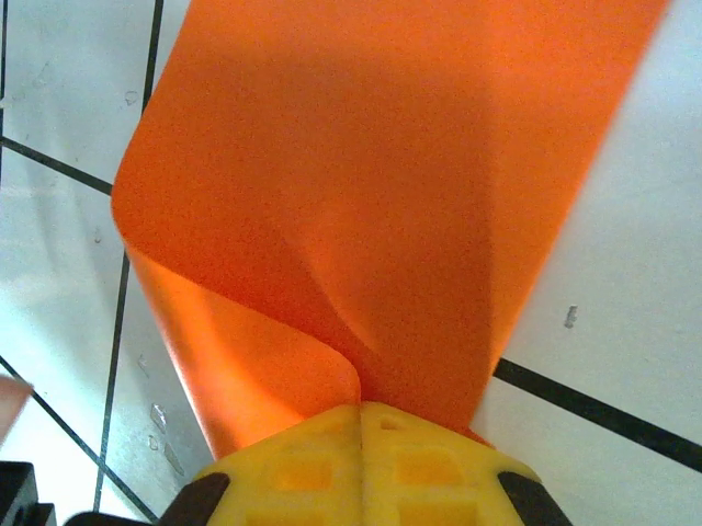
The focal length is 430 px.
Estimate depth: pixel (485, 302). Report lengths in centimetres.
Around 7.7 centimetres.
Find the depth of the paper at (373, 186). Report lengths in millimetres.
Around 87 millimetres.
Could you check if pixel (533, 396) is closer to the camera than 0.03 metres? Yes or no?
No.
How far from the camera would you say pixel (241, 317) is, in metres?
Around 0.110 metres.
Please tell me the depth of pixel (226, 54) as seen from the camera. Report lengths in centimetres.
Around 10.6 centimetres.
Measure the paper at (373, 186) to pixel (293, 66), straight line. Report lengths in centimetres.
Around 3.4 centimetres.
